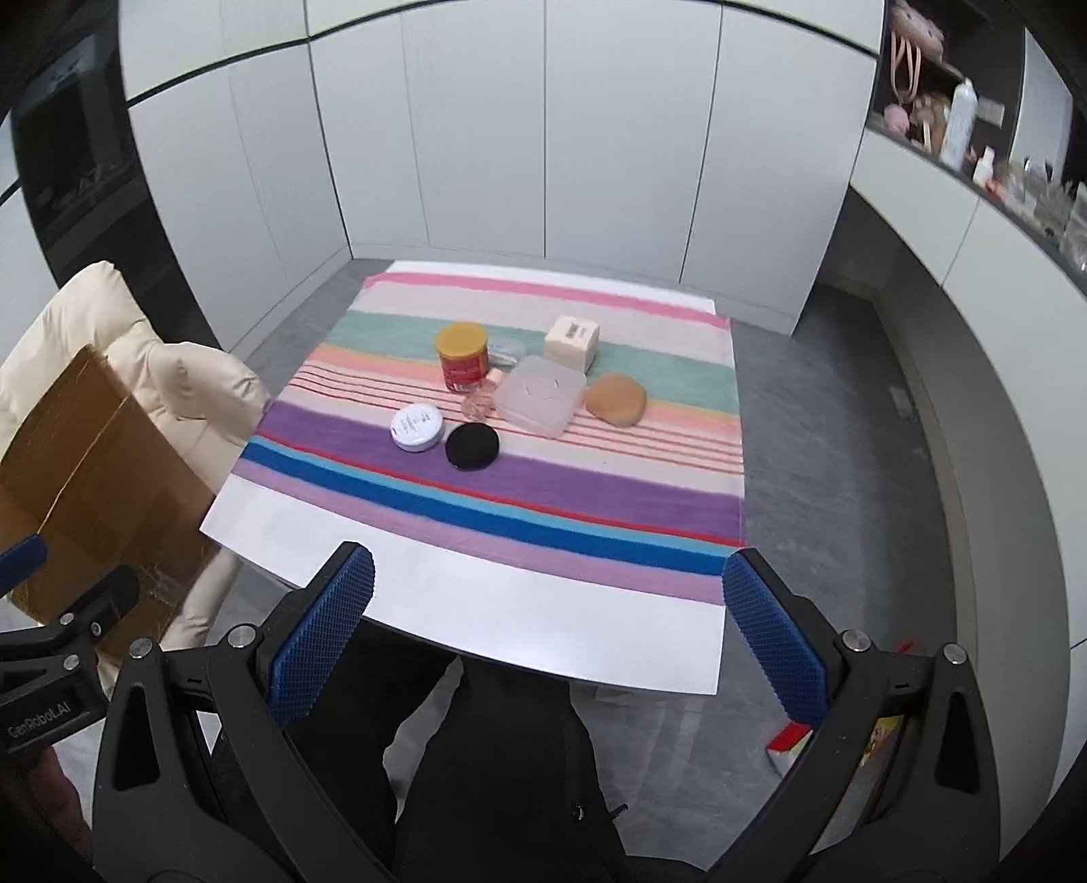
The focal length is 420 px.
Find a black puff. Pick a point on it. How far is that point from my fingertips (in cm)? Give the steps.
Where the fingertips would meet: pixel (548, 543), depth: about 12.9 cm
Black puff: pixel (471, 445), depth: about 40.8 cm
Forward = object depth - fingertip depth = 40.8 - 12.9 = 27.9 cm
Right of the fingertips: about -7.3 cm
Down from the fingertips: about -1.9 cm
Total distance = sqrt(forward^2 + right^2 + down^2) = sqrt(27.9^2 + (-7.3)^2 + (-1.9)^2) = 28.9 cm
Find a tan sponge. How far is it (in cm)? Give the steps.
Position in the image: (617, 400)
Edges: (588, 385), (644, 413)
Size in the image = sqrt((644 - 588)^2 + (413 - 385)^2) = 63 px
Physical size: about 7.0 cm
Distance = focal length * physical size / size in the image = 420 * 7.0 / 63 = 46.7 cm
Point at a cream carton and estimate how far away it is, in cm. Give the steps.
Position in the image: (573, 341)
Edges: (548, 331), (595, 351)
Size in the image = sqrt((595 - 548)^2 + (351 - 331)^2) = 51 px
Physical size: about 5.7 cm
Distance = focal length * physical size / size in the image = 420 * 5.7 / 51 = 46.9 cm
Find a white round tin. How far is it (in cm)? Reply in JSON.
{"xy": [416, 427], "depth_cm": 41.3}
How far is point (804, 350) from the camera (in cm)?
121.4
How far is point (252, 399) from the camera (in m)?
0.429
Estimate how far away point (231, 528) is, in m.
0.348
